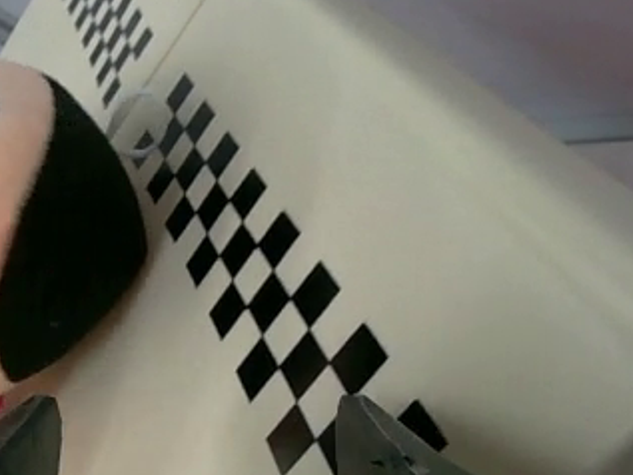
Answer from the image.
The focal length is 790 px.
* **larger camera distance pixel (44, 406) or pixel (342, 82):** Pixel (342, 82)
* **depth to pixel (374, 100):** 19.4 cm
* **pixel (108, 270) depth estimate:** 23.6 cm
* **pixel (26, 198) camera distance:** 20.6 cm
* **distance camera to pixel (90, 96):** 34.4 cm
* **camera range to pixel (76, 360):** 25.6 cm
